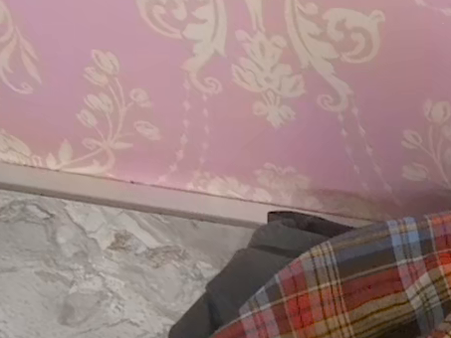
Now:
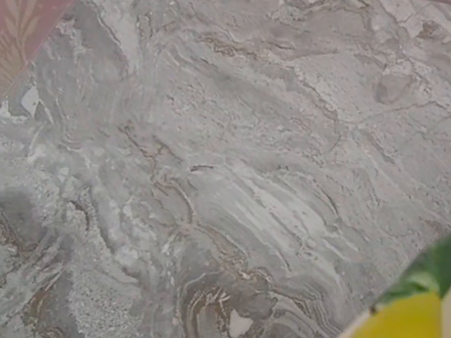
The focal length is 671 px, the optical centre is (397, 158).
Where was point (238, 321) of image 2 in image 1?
out of view
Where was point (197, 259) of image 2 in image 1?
out of view
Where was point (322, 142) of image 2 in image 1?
out of view
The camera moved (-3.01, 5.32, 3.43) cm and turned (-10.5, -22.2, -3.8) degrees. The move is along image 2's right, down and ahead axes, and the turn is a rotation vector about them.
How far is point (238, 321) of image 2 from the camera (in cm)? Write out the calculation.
In image 1: out of view, so can't triangulate
Depth: about 51.8 cm
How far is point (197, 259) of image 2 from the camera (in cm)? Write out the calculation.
In image 1: out of view, so can't triangulate
Depth: about 55.2 cm
